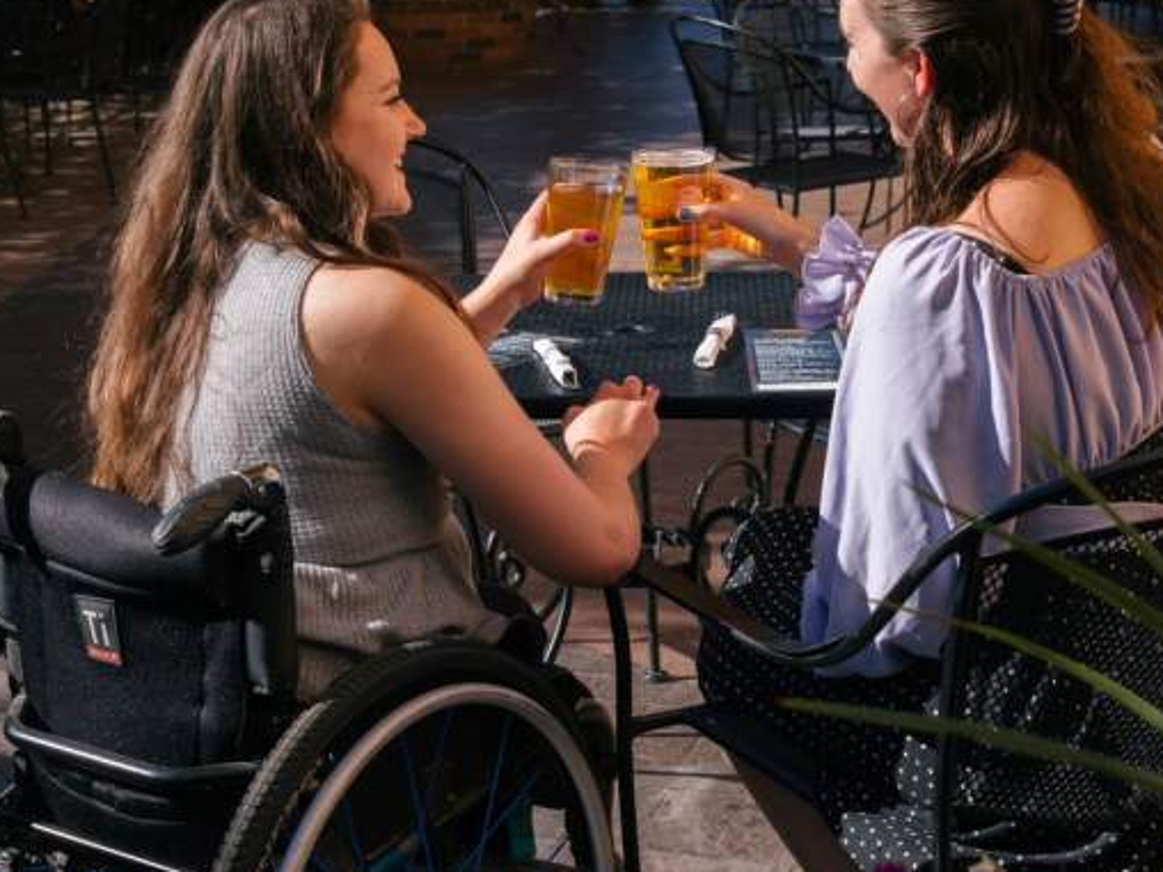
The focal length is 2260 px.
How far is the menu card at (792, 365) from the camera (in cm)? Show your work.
Edge pixels: (747, 361), (841, 361)
Actual span ≈ 12.8 cm
Span in pixels = 841 - 747 = 94 px
Distance from the camera = focal length * actual span / span in pixels = 2260 * 12.8 / 94 = 307.7 cm
